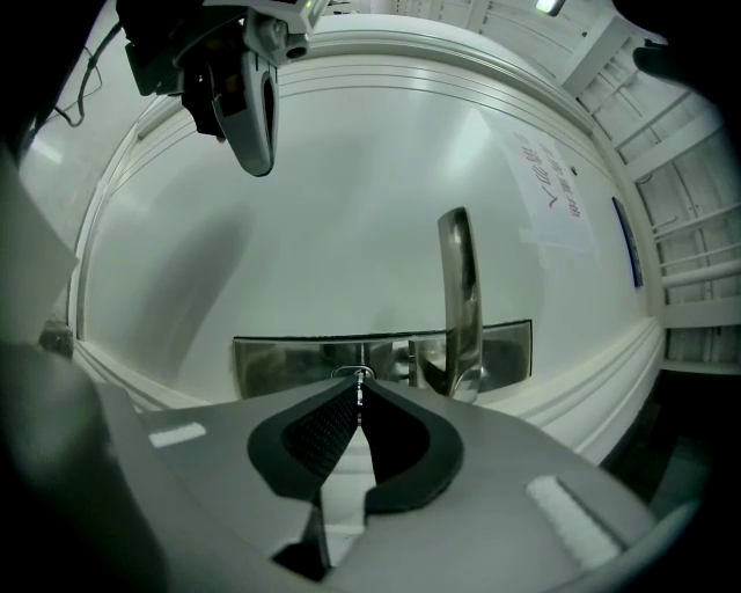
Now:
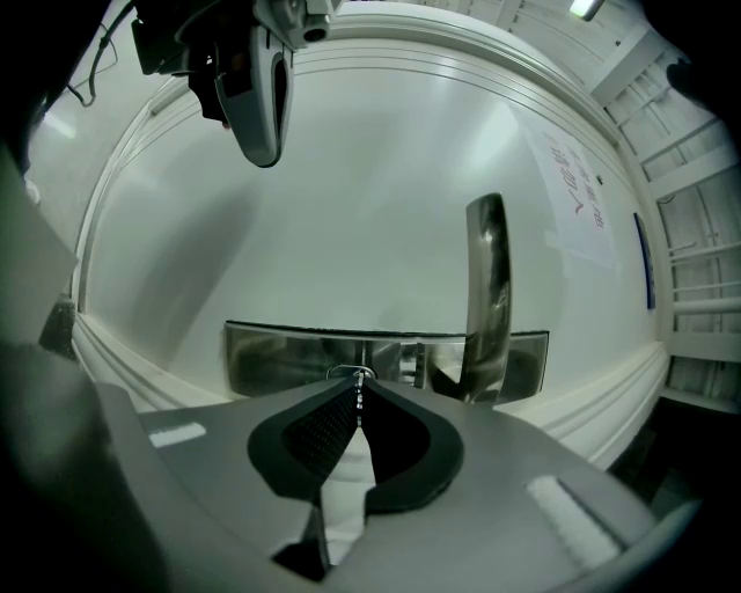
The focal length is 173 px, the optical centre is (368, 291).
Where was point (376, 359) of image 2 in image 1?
[374, 359]
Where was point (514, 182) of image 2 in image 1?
[488, 185]
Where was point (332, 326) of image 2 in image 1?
[332, 332]
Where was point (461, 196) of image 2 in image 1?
[440, 202]
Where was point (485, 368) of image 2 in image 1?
[465, 358]
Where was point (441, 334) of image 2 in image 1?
[431, 331]
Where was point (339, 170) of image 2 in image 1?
[326, 189]
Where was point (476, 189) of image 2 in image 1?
[452, 196]
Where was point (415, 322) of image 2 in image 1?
[406, 322]
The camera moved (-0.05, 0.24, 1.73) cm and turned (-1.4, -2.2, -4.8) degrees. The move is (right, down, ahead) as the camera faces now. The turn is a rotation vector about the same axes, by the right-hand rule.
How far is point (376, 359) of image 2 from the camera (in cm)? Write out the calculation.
Match in image 1: (374, 359)
Lens distortion: small
Corrected for the turn = (374, 359) rotated by (1.4, 2.2, 4.8) degrees = (375, 355)
Shift in y = 355 - 359 = -4 px, too small to triangulate
Depth: about 13.0 cm
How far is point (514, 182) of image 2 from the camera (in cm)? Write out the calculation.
Match in image 1: (488, 185)
Lens distortion: too large to triangulate
Depth: about 15.4 cm
